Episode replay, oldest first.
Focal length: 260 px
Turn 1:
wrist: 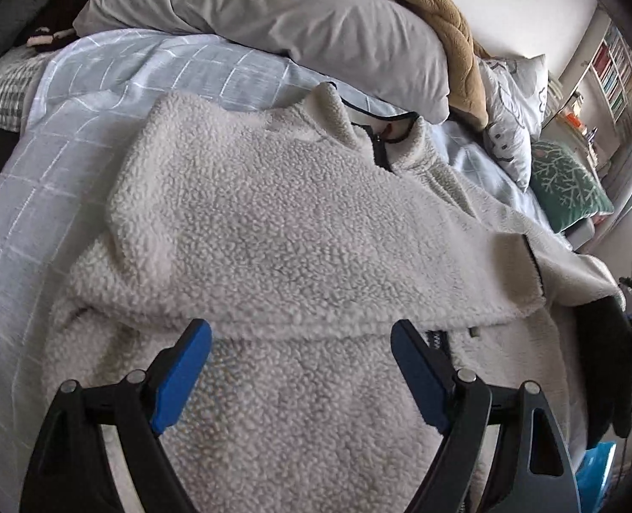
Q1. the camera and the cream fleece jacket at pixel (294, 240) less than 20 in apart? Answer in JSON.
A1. {"answer": true}

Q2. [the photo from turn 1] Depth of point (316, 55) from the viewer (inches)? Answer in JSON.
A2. {"answer_in": 12.6}

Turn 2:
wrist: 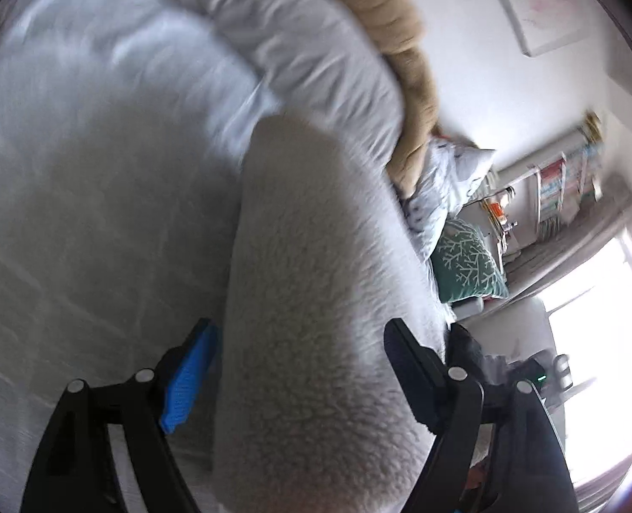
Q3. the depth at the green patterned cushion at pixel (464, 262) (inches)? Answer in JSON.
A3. {"answer_in": 33.9}

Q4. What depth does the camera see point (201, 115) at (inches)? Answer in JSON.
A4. {"answer_in": 10.1}

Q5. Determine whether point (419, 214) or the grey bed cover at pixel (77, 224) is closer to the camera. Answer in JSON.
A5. {"answer": "grey bed cover at pixel (77, 224)"}

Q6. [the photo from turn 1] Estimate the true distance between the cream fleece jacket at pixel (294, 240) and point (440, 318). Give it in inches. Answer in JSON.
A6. {"answer_in": 5.3}

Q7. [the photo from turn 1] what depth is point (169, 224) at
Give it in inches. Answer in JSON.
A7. {"answer_in": 5.7}

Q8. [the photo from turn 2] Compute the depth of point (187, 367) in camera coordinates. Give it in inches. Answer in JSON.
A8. {"answer_in": 3.0}

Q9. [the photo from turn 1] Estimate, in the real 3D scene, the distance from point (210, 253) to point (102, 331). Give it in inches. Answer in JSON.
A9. {"answer_in": 3.3}

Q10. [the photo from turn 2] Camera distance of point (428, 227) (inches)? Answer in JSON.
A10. {"answer_in": 26.5}

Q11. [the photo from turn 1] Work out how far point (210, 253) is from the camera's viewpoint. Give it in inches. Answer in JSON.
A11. {"answer_in": 5.9}

